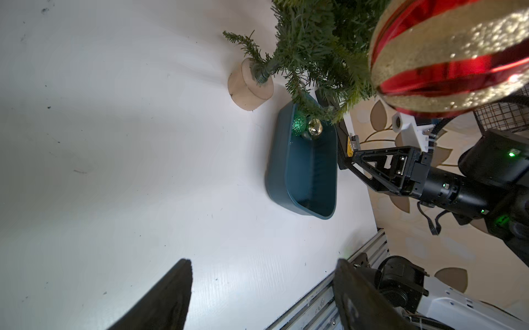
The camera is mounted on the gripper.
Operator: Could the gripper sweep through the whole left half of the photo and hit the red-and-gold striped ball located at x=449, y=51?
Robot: no
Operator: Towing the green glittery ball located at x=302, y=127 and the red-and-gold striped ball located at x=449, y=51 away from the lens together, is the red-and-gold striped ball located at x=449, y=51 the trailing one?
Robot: yes
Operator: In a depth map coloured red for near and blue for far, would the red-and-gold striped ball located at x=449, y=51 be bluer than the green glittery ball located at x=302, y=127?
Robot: no
